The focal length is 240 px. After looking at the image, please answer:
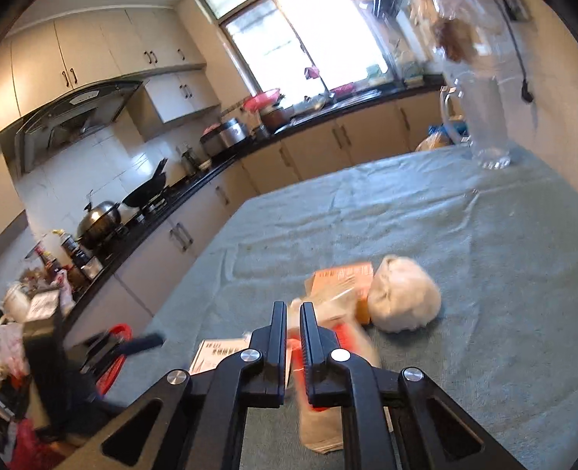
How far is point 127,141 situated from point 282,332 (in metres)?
1.873

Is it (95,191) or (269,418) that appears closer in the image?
(269,418)

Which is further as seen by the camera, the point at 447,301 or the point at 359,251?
the point at 359,251

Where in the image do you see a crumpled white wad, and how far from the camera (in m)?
[405, 295], 0.142 m

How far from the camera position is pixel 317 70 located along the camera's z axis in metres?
1.372

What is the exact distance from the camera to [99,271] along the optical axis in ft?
2.342

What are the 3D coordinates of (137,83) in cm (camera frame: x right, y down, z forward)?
(-89.3, -91.9, 96.9)

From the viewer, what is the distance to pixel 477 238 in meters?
0.194

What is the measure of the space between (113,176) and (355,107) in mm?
1589

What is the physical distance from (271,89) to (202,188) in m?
0.994

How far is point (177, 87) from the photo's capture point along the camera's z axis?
1.435 m

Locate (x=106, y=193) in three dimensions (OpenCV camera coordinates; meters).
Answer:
(-1.186, -0.287, 1.176)

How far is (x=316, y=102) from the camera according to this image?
66.06 inches

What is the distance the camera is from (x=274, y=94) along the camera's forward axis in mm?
1589

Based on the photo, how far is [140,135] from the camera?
1438 millimetres

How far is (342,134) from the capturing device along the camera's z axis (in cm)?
127.8

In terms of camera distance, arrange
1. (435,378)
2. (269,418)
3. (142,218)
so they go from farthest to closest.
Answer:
(142,218) → (269,418) → (435,378)

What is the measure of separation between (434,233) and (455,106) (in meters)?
1.178
